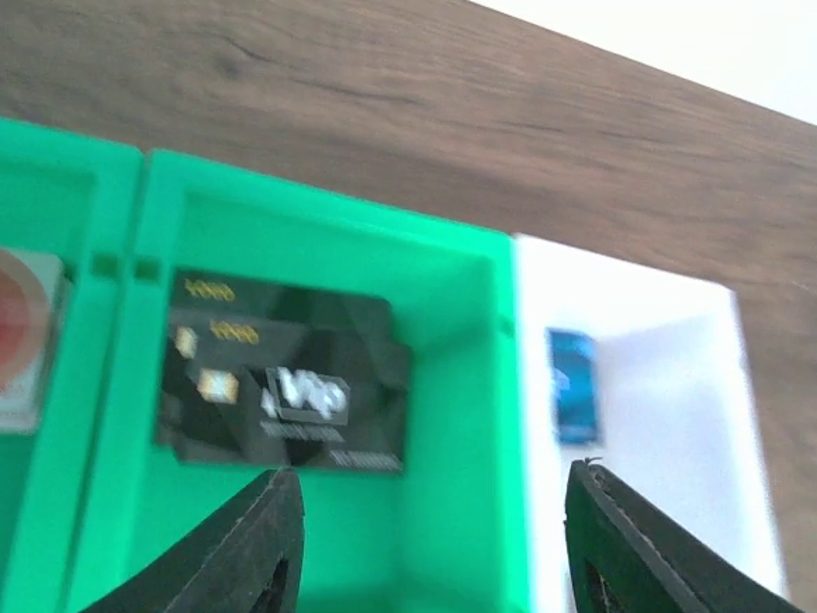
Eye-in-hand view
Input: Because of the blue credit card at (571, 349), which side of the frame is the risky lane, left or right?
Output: right
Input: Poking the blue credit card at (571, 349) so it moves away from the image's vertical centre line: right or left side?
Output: left
